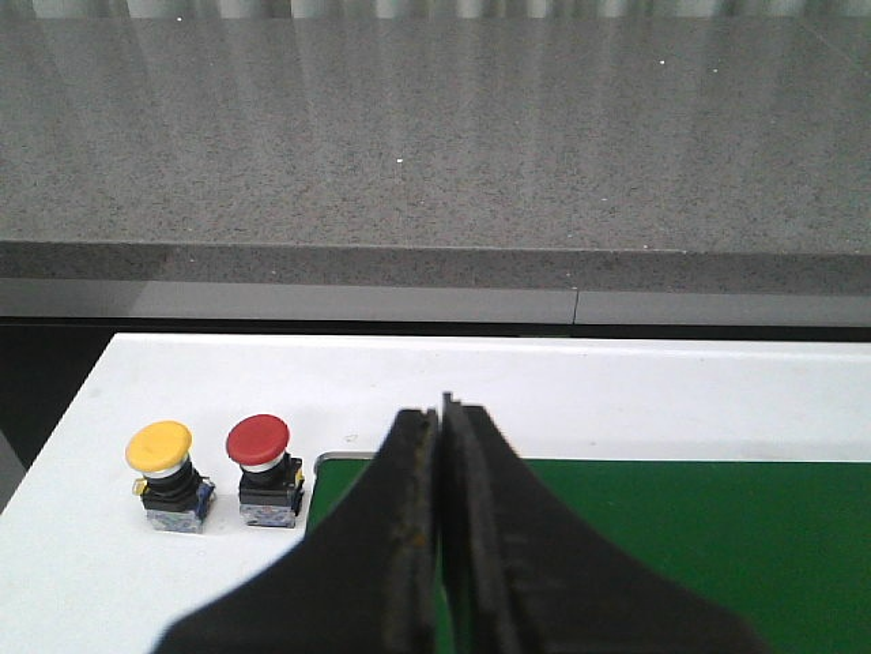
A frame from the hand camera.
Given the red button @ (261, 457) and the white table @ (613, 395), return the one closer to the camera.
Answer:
The red button.
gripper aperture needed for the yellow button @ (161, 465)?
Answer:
About 3.7 cm.
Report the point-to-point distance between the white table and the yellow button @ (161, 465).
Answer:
About 33.6 cm.
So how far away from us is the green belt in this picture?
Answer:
About 35.9 cm.
